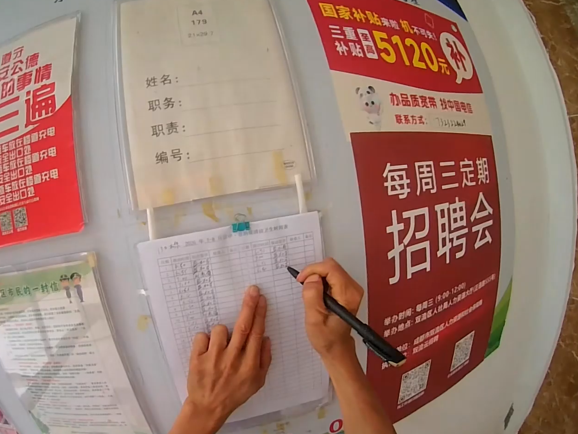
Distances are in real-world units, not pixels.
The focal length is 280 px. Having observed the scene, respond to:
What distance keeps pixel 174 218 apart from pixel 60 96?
0.211 metres

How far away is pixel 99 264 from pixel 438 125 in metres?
0.543

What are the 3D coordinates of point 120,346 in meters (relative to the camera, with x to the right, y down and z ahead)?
(-0.198, 0.159, 0.273)

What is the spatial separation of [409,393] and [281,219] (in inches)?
16.90

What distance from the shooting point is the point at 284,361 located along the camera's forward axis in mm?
341

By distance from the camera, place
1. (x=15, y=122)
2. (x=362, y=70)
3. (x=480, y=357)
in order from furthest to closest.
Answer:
(x=480, y=357) > (x=362, y=70) > (x=15, y=122)

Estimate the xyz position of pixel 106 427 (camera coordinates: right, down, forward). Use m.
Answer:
(-0.246, 0.308, 0.258)

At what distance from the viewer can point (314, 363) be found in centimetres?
35.4

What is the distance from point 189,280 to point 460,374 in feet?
2.063

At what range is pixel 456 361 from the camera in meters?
0.475

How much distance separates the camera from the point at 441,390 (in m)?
0.470

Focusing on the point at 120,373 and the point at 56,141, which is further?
the point at 120,373

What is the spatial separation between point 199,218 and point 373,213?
229 mm

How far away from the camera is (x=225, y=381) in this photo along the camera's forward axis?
0.897 ft

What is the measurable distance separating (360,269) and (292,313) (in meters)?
0.111

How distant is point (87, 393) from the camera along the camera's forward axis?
25.1 cm

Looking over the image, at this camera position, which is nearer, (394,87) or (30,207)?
(30,207)

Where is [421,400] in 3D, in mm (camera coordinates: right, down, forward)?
(299, 364, 448)

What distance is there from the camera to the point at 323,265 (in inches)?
11.76

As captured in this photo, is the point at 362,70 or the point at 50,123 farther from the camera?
the point at 362,70

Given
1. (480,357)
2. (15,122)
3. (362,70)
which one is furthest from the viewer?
(480,357)

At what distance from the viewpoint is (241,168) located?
1.025 ft

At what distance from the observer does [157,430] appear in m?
0.284
